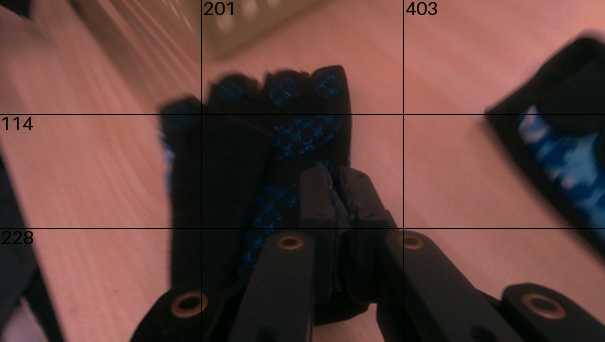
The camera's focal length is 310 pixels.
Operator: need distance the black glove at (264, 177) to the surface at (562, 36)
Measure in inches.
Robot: about 7.2 inches
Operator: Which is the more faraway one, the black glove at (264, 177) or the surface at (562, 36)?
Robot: the surface at (562, 36)
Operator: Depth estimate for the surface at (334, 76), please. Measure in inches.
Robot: about 5.4 inches
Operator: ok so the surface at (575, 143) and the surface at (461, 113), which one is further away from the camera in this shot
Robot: the surface at (461, 113)
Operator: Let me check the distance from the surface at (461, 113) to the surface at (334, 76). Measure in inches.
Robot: about 2.6 inches
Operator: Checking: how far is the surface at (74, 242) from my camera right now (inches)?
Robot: about 5.1 inches
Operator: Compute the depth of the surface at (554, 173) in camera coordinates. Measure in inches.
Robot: about 4.8 inches
